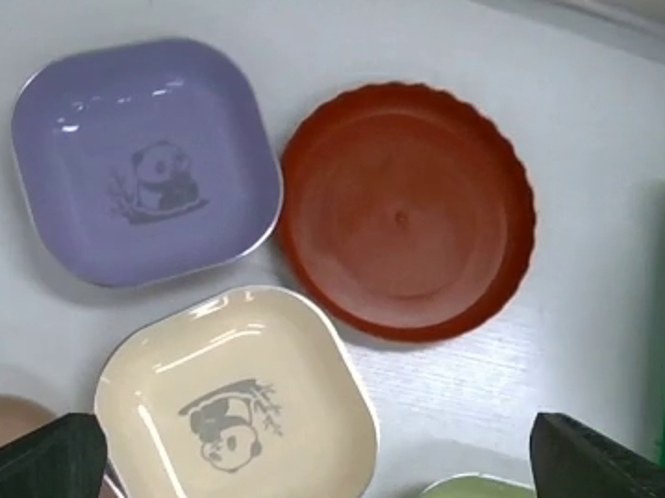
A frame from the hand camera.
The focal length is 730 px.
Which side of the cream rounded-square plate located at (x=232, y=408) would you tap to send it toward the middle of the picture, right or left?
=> left
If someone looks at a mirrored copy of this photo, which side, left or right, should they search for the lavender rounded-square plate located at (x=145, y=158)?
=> right
